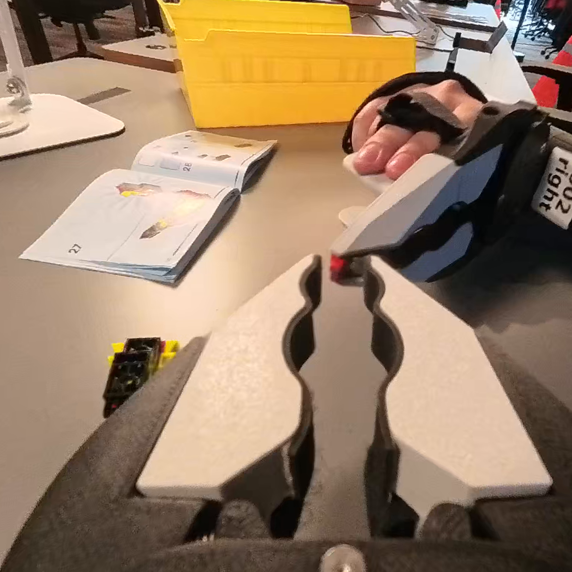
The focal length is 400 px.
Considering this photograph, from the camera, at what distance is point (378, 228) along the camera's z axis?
15.5cm

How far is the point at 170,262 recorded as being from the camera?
278 mm

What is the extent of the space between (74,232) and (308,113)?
332 mm

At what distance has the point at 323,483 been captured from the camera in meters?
0.17

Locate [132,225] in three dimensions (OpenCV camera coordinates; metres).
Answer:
(-0.107, -0.044, 0.316)

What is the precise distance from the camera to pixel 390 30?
4.000 ft

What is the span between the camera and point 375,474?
170 millimetres

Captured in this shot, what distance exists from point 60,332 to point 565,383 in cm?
28.5

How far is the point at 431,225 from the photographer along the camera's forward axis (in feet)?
0.64

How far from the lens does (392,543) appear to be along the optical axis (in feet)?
0.17

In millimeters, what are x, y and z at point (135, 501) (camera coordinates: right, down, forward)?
(-22, 33, 65)

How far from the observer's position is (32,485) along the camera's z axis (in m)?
0.17

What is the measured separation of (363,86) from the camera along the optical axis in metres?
0.51

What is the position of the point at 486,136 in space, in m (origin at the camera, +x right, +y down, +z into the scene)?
(0.089, -0.066, 0.165)

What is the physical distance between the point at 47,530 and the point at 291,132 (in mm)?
503

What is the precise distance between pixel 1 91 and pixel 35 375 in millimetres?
502
